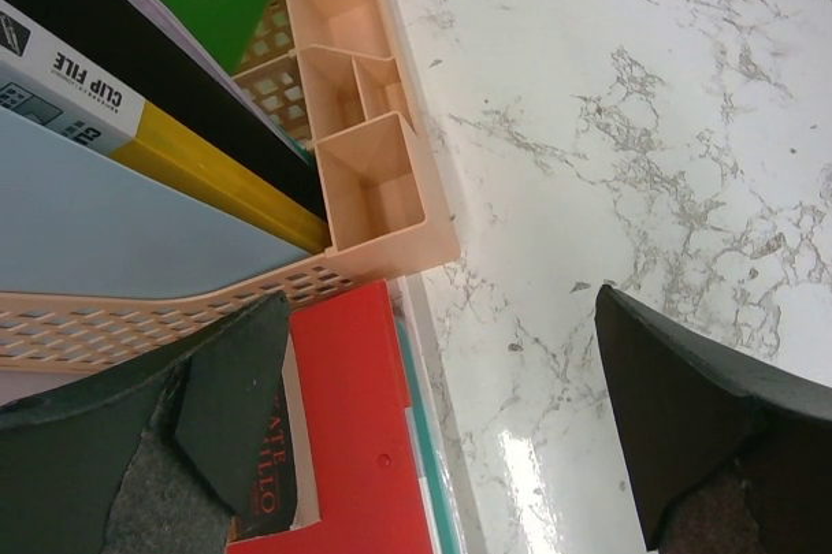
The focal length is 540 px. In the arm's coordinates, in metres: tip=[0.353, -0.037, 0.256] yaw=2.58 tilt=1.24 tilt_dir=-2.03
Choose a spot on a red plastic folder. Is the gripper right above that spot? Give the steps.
Red plastic folder: pixel (353, 389)
Where the gripper would land: (540, 377)
Gap right in the image ≈ -0.119 m
Gap up in the image ≈ -0.009 m
Image right, in the arm's axes = (cos(yaw), sin(yaw)) = (cos(2.58), sin(2.58)) = (-0.846, 0.533)
Image up, in the arm's axes = (-sin(yaw), cos(yaw)) = (-0.533, -0.846)
Move = gap right · image right + gap up · image up = -0.119 · (-0.846, 0.533) + (-0.009) · (-0.533, -0.846) = (0.105, -0.056) m
New position = tip + move = (0.353, -0.037) + (0.105, -0.056) = (0.458, -0.093) m
Distance to move = √(0.105² + (-0.056)²) = 0.119 m
Lined up (within 0.02 m)? 0.119 ≥ 0.02, so no
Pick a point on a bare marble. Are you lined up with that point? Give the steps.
Bare marble: pixel (649, 77)
Where the gripper would land: (540, 377)
Gap right in the image ≈ 0.097 m
Gap up in the image ≈ 0.220 m
Image right, in the arm's axes = (cos(yaw), sin(yaw)) = (cos(2.58), sin(2.58)) = (-0.846, 0.533)
Image up, in the arm's axes = (-sin(yaw), cos(yaw)) = (-0.533, -0.846)
Move = gap right · image right + gap up · image up = 0.097 · (-0.846, 0.533) + 0.220 · (-0.533, -0.846) = (-0.199, -0.134) m
New position = tip + move = (0.353, -0.037) + (-0.199, -0.134) = (0.154, -0.171) m
Distance to move = √((-0.199)² + (-0.134)²) = 0.240 m
Lined up (within 0.02 m)? 0.240 ≥ 0.02, so no
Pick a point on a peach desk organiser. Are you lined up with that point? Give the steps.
Peach desk organiser: pixel (338, 90)
Where the gripper would land: (540, 377)
Gap right in the image ≈ -0.145 m
Gap up in the image ≈ 0.227 m
Image right, in the arm's axes = (cos(yaw), sin(yaw)) = (cos(2.58), sin(2.58)) = (-0.846, 0.533)
Image up, in the arm's axes = (-sin(yaw), cos(yaw)) = (-0.533, -0.846)
Move = gap right · image right + gap up · image up = -0.145 · (-0.846, 0.533) + 0.227 · (-0.533, -0.846) = (0.002, -0.269) m
New position = tip + move = (0.353, -0.037) + (0.002, -0.269) = (0.355, -0.306) m
Distance to move = √(0.002² + (-0.269)²) = 0.269 m
Lined up (within 0.02 m)? 0.269 ≥ 0.02, so no
